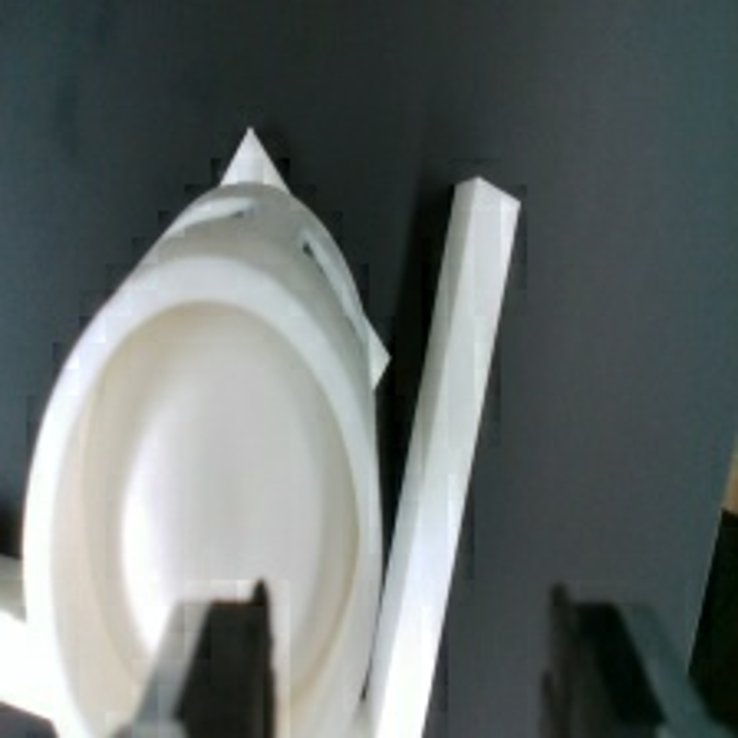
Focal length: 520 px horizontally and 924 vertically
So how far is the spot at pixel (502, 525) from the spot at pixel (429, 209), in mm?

Estimated: 99 mm.

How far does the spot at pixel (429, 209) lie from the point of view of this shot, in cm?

The depth is 25.1 cm.

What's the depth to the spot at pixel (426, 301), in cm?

Somewhere near 25.4 cm.

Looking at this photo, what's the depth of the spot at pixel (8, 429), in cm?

The camera is 22.7 cm from the spot at pixel (8, 429).

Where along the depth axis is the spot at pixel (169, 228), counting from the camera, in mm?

About 233 mm from the camera.

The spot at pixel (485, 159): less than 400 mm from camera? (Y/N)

Y.

